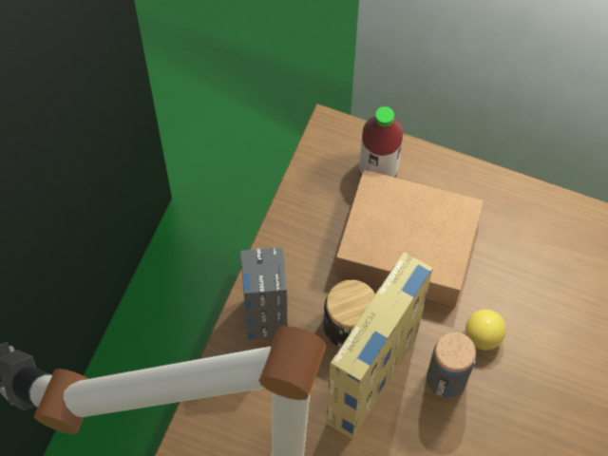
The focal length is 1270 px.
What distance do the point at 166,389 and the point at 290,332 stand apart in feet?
0.58

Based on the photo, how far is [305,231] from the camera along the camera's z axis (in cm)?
221.1

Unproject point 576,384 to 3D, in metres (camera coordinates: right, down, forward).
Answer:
(0.449, 0.258, 2.090)

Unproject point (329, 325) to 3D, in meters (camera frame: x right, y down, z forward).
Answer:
(0.041, 0.158, 2.063)

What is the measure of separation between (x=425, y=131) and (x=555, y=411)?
2.854 feet

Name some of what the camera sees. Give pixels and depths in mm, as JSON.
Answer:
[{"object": "box", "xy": [264, 292], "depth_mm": 1946}]

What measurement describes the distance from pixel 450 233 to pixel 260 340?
366mm

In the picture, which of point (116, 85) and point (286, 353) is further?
point (116, 85)

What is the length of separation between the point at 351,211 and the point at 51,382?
76.2 cm

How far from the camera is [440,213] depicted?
214.6 centimetres

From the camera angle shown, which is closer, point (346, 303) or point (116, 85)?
point (346, 303)

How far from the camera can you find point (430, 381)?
205.5cm

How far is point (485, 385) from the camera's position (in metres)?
2.09

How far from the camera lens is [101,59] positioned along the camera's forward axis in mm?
2222

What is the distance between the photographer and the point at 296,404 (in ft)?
4.64

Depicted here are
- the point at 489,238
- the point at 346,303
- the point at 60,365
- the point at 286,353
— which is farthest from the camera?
the point at 60,365

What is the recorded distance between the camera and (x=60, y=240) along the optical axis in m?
2.34

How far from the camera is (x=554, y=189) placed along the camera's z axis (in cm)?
225.0
